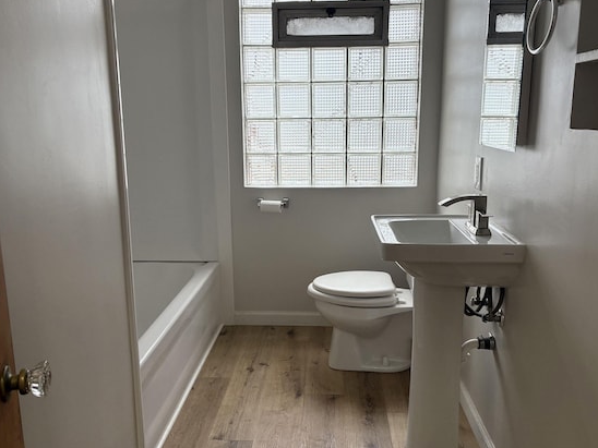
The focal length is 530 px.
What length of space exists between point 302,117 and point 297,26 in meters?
0.51

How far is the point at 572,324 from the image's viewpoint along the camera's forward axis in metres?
1.42

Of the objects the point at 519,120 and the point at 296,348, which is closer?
the point at 519,120

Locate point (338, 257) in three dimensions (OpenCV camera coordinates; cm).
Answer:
(24, 21, 329)

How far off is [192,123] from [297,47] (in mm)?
758

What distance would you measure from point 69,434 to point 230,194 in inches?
81.7

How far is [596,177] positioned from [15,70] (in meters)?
1.32

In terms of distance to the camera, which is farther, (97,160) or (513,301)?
(513,301)

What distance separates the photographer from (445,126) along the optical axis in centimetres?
291

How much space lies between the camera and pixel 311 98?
3146 millimetres

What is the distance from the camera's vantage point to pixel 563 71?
147cm

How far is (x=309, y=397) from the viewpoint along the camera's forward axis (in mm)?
2611

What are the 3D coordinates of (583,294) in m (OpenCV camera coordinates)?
(0.72, 0.18, 1.36)

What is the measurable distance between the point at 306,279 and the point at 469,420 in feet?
4.29

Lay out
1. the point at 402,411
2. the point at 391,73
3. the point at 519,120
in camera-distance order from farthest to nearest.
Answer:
1. the point at 391,73
2. the point at 402,411
3. the point at 519,120

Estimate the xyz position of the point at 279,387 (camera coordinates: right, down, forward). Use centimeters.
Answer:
(-10, 82, 270)

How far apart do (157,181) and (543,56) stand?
231 cm

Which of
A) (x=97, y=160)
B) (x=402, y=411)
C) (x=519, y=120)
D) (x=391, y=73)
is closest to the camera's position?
(x=97, y=160)

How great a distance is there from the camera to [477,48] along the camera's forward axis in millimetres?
2285

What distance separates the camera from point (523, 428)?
5.78 feet

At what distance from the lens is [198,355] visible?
9.43 ft

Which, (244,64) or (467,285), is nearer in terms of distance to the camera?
(467,285)

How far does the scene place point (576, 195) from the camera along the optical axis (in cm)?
140
